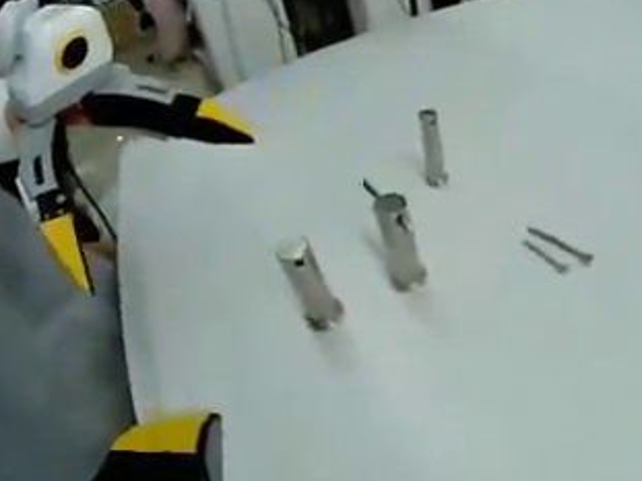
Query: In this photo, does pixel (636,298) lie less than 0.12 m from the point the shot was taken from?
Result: no
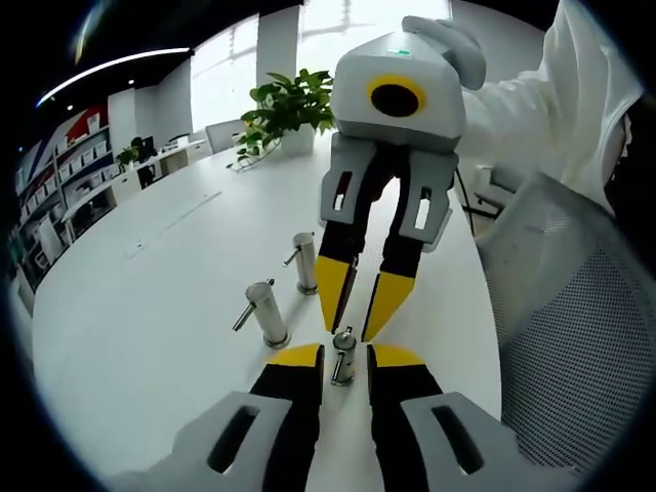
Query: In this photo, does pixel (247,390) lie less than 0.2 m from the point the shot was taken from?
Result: yes
